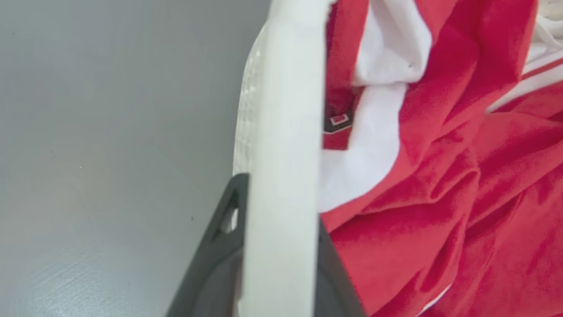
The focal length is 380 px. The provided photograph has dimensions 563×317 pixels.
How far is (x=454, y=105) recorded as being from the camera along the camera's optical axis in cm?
14.1

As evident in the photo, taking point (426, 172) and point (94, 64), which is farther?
point (94, 64)

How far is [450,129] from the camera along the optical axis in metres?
0.15

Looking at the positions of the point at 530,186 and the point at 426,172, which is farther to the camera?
the point at 530,186

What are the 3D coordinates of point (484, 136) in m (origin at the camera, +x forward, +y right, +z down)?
(0.190, 0.098, -0.011)

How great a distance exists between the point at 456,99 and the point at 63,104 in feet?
0.58

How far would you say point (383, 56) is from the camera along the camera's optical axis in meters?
0.12

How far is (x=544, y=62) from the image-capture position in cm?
21.1

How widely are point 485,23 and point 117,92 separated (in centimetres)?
16.5

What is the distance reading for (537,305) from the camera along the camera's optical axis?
18.0cm

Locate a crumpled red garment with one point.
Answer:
[533,207]

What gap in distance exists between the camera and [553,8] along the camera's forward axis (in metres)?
0.20

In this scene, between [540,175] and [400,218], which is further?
[540,175]

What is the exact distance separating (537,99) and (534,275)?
87mm

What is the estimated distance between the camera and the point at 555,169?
189 mm

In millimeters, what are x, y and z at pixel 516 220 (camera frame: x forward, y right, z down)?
(184, 111, 29)

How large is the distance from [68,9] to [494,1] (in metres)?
0.19

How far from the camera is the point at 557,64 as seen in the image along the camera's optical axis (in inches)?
7.99
